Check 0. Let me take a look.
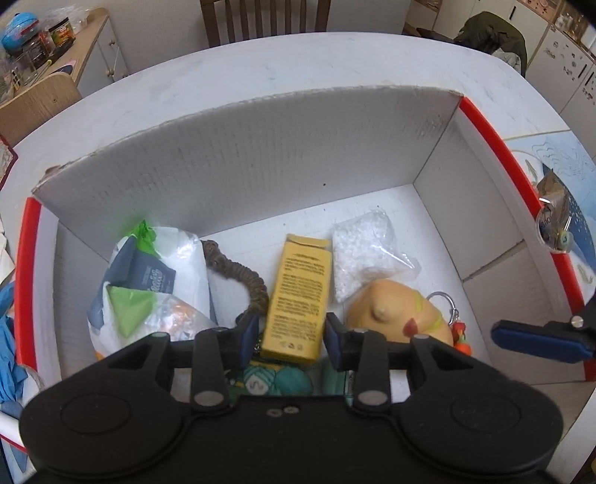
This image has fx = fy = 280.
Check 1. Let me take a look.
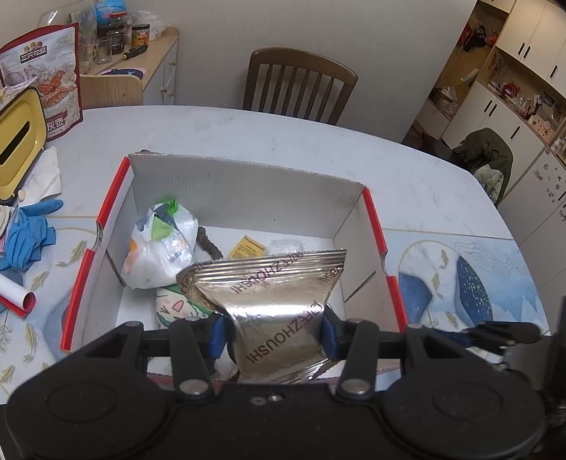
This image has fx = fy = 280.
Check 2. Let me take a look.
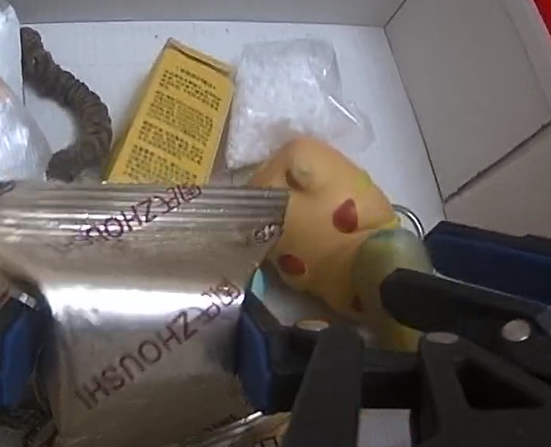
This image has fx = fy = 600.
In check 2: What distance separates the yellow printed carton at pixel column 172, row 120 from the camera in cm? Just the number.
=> 19
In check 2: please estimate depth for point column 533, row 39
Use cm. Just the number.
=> 21
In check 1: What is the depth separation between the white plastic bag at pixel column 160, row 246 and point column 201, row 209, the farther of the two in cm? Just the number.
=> 9
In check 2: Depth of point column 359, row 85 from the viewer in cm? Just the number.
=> 28
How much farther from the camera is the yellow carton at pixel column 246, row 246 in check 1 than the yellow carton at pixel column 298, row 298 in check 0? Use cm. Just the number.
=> 15
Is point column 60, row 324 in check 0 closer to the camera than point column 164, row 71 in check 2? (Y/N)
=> Y.
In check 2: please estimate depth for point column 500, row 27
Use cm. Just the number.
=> 22
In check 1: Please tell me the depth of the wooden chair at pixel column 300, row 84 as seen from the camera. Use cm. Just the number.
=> 104
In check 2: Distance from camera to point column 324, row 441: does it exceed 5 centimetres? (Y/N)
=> Y.
